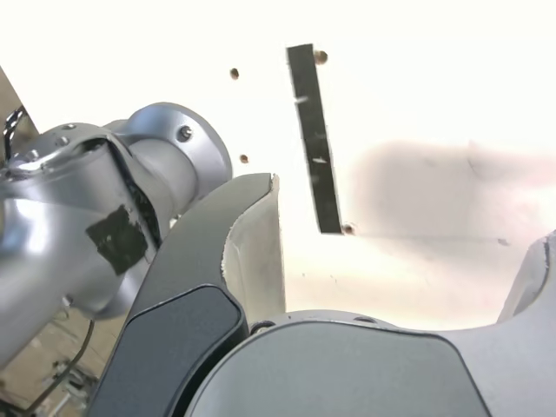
From where the picture was taken, the straight thin black strip is about 10 inches away.
In real life, the straight thin black strip is about 6 inches long.
